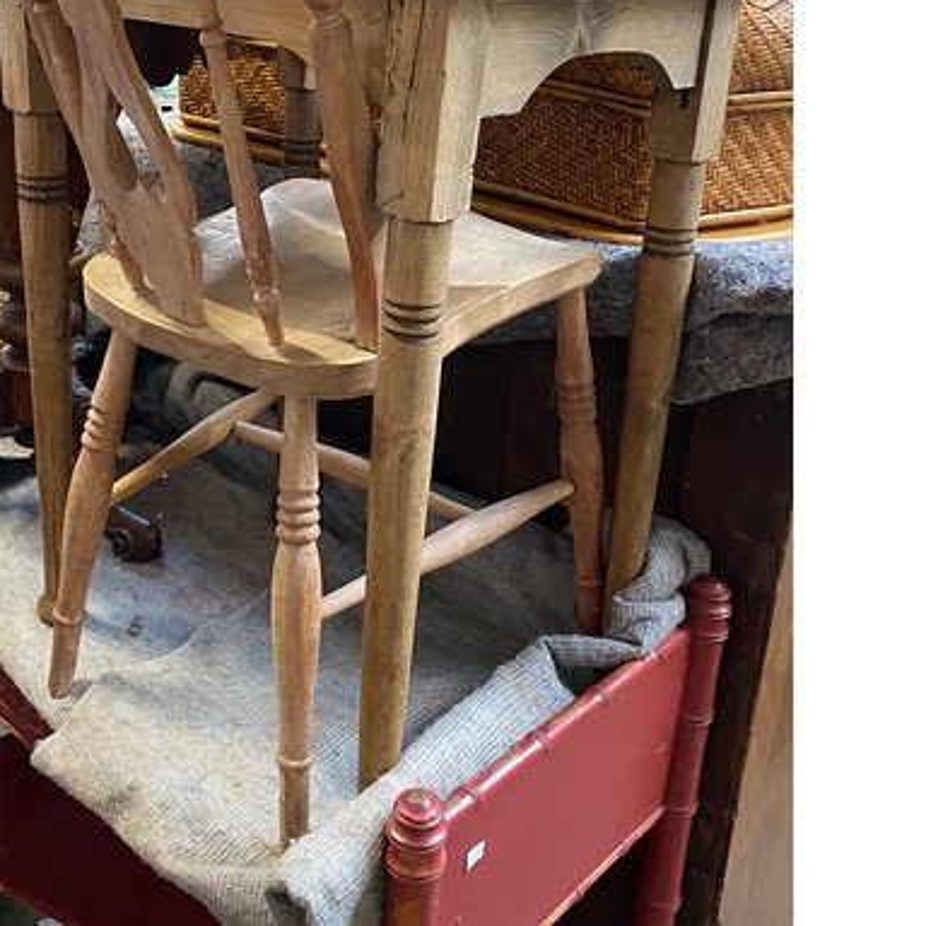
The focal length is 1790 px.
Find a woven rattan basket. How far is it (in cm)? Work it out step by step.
Location: (594, 136)
Opposite edges: (184, 126), (792, 141)
Span in the image = sqrt((792 - 184)^2 + (141 - 126)^2) = 608 px
Actual span ≈ 61.7 cm
Distance from the camera = focal length * actual span / span in the image = 1790 * 61.7 / 608 = 181.6 cm
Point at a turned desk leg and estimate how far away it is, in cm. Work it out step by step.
Location: (399, 481)
Opposite edges: (374, 780), (418, 225)
Span in the image = sqrt((418 - 374)^2 + (780 - 225)^2) = 557 px
Actual span ≈ 44.9 cm
Distance from the camera = focal length * actual span / span in the image = 1790 * 44.9 / 557 = 144.3 cm
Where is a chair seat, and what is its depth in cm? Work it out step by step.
Location: (329, 295)
Opposite edges: (97, 314), (599, 266)
Span in the image = sqrt((599 - 97)^2 + (314 - 266)^2) = 504 px
Actual span ≈ 44.3 cm
Distance from the camera = focal length * actual span / span in the image = 1790 * 44.3 / 504 = 157.3 cm
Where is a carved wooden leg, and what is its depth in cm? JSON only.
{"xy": [669, 278], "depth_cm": 166.9}
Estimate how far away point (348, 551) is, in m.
1.959
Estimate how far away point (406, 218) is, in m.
1.368
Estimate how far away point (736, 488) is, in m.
1.790
